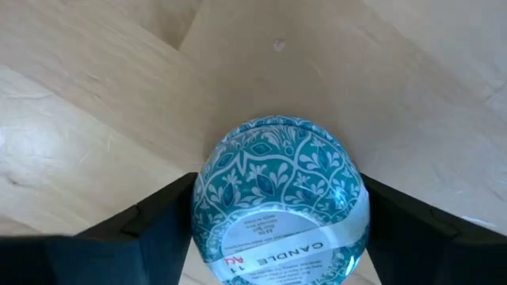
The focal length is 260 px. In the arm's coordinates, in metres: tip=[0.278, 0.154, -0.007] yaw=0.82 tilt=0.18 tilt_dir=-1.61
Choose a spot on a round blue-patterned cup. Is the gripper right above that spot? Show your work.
Round blue-patterned cup: at (279, 207)
Spot straight below the gripper: (277, 184)
Offset right in the picture: about 0.001 m
Offset up in the picture: about 0.016 m (measured parallel to the ground, though from here the point appears below the landing spot)
Picture right, in the arm's axes = (cos(yaw), sin(yaw)) = (cos(0.82), sin(0.82)) = (0.682, 0.731)
Picture up, in the arm's axes = (-sin(yaw), cos(yaw)) = (-0.731, 0.682)
Move = offset right * picture right + offset up * picture up = 0.001 * (0.682, 0.731) + 0.016 * (-0.731, 0.682) = (-0.011, 0.012) m
Target = tip + move = (0.278, 0.154) + (-0.011, 0.012) = (0.267, 0.166) m
Distance to move = sqrt((-0.011)^2 + 0.012^2) = 0.016 m
Lined up (within 0.02 m)? 0.016 < 0.02, so yes
